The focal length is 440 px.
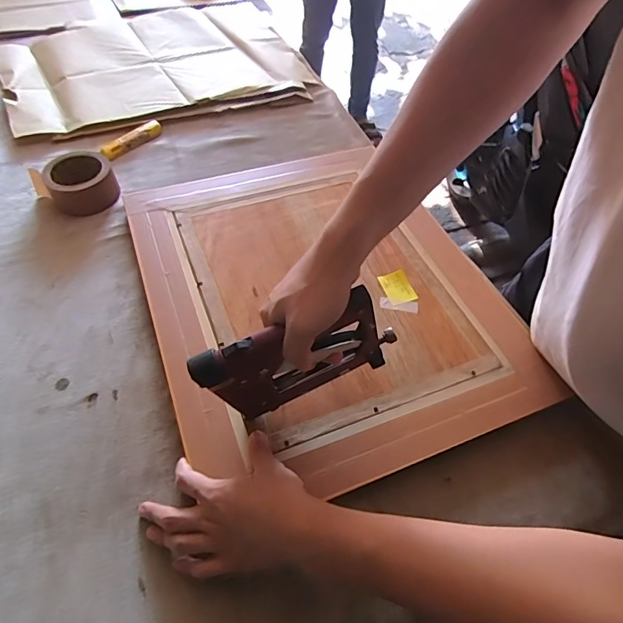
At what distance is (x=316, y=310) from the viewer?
0.34 meters

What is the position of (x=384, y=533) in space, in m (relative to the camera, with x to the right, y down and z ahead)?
(0.054, 0.162, 0.319)

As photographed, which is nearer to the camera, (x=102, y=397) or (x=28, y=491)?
(x=28, y=491)

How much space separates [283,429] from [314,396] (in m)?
0.05

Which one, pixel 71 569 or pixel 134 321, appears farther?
pixel 134 321

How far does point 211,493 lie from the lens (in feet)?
1.26

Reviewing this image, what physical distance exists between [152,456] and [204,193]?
1.339 feet

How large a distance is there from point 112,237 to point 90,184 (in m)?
0.09

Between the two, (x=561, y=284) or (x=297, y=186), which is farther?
(x=297, y=186)

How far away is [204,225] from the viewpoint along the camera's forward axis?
0.66 meters

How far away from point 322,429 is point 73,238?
466 mm

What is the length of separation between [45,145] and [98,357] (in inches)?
19.16

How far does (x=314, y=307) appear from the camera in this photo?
34.2 cm

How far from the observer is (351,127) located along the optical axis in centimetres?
87.5

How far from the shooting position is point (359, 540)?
320 mm

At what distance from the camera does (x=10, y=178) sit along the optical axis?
74.6 cm

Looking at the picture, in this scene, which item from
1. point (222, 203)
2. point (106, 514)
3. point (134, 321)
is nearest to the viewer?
point (106, 514)

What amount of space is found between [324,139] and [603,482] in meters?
0.70

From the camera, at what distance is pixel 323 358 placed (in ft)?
1.41

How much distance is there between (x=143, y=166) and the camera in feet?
2.50

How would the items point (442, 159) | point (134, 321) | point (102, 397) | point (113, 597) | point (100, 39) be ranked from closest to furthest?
point (442, 159) → point (113, 597) → point (102, 397) → point (134, 321) → point (100, 39)

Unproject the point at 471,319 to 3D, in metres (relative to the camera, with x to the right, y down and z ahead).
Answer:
(0.207, 0.011, 0.566)

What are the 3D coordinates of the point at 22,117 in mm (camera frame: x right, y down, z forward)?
(-518, -348, 818)
